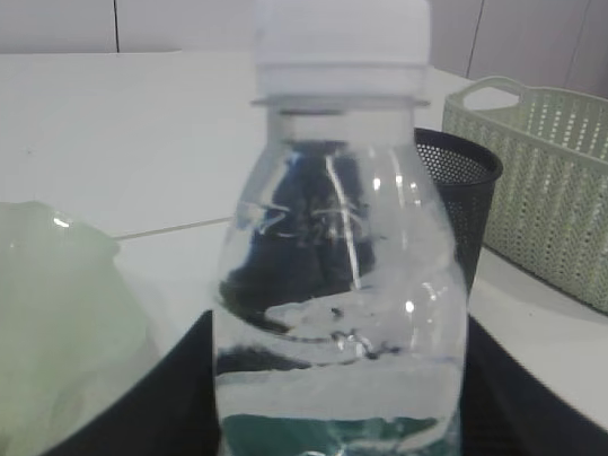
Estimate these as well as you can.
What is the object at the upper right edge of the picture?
It is a pale basket with small holes in its sides and a handle opening.

Are the camera and the spot at (72, 1) separated by more than 39 inches?
no

what's the gap in depth from the spot at (178, 441) to the spot located at (33, 330)
Roughly is fine. Spell it out.
seven inches

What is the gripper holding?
A clear bottle with a white cap

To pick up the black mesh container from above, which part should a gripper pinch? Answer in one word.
Rim

What's the camera's distance to the pen holder located at (461, 198)? Roughly is fine. Spell it out.
ten inches

What distance is the spot at (133, 22) from the camera at? Roughly is fine. Spell it out.
thirty-two inches

